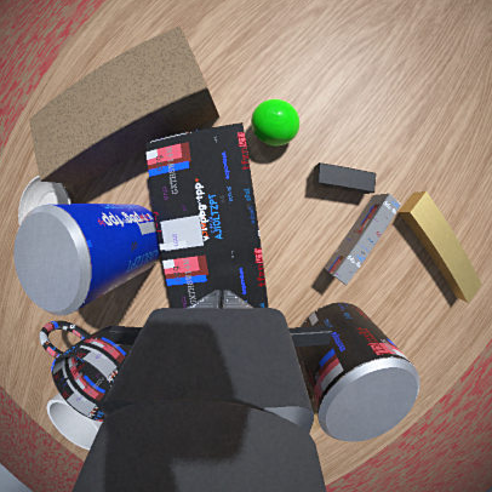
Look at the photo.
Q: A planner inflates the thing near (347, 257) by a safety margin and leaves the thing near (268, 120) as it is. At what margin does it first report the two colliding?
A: approximately 8.7 cm
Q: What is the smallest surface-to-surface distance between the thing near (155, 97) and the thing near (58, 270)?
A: approximately 4.2 cm
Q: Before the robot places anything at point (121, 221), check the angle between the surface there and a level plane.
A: approximately 90 deg
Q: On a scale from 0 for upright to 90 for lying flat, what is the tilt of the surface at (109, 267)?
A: approximately 0 deg
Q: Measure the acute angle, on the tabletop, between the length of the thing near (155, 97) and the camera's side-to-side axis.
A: approximately 20 deg
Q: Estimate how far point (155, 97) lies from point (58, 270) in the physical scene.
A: approximately 13.1 cm
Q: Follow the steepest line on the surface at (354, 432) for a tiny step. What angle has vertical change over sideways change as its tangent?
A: approximately 0 deg
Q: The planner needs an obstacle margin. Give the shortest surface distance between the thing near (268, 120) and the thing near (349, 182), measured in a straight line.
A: approximately 2.8 cm
